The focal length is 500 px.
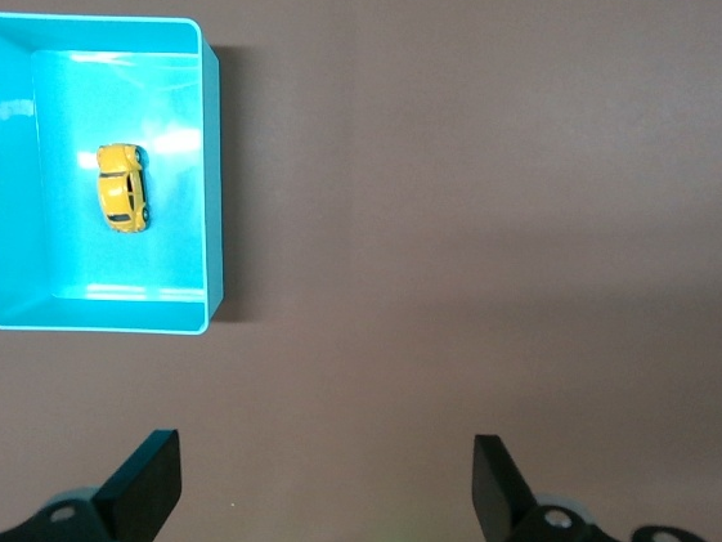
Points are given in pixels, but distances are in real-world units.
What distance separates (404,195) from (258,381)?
0.31m

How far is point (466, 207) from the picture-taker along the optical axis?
0.62 metres

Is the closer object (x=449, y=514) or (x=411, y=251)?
(x=411, y=251)

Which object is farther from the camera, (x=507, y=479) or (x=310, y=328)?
(x=310, y=328)

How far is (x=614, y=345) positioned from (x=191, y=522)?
2.046 feet

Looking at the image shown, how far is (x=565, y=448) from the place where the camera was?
2.218 ft

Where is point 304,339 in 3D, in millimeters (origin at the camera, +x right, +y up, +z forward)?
(-73, -88, 643)

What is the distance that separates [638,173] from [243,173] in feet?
1.59

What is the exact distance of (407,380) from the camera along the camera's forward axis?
655 mm

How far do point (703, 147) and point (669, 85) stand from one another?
87 mm

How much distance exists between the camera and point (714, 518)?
69.9 centimetres

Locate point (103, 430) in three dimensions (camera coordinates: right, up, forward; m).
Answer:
(-0.345, -0.214, 0.662)

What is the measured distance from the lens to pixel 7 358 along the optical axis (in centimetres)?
64.2

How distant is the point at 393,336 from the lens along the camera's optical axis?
0.64m

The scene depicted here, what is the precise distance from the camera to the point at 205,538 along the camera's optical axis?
692 millimetres

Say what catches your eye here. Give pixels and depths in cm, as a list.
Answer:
- bin [211,192]: 55.4 cm
- car [121,188]: 57.1 cm

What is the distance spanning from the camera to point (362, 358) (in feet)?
2.13

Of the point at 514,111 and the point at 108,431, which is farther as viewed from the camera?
the point at 108,431
